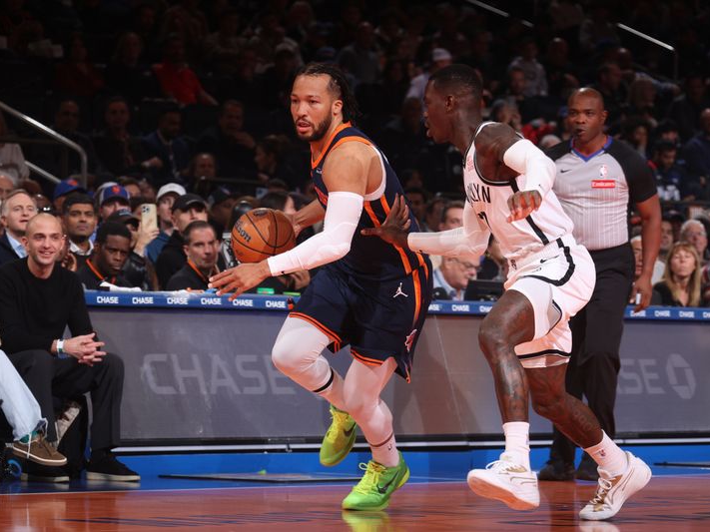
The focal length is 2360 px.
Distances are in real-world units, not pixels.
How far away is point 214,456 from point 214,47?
1571cm

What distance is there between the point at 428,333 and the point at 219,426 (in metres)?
2.21

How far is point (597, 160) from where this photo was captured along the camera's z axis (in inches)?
616

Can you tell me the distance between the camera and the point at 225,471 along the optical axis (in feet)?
52.3

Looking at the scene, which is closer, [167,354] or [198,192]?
[167,354]

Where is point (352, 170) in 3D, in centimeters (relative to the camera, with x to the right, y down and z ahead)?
(-1, -47, 1153)

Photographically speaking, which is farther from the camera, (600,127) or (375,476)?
(600,127)

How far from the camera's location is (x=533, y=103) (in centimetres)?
3359

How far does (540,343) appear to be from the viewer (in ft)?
36.9

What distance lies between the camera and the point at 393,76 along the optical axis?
106ft

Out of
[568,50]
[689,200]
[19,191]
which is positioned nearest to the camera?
[19,191]

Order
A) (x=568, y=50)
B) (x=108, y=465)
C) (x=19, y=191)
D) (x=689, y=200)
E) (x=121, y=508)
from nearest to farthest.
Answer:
1. (x=121, y=508)
2. (x=108, y=465)
3. (x=19, y=191)
4. (x=689, y=200)
5. (x=568, y=50)

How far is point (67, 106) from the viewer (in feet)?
84.0

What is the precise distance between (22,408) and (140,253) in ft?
21.9

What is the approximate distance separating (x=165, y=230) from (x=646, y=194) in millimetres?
7215

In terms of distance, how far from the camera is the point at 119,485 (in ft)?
46.1

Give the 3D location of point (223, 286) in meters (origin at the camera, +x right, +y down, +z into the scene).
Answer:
(-0.61, 0.10, 10.99)

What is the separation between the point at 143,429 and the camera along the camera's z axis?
1559 centimetres

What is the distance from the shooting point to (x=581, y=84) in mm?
37406

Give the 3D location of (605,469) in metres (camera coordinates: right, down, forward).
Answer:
(1.20, 0.98, 11.28)

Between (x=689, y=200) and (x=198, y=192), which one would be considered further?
(x=689, y=200)

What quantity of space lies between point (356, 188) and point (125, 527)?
251 centimetres

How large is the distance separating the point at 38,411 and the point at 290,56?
53.3ft
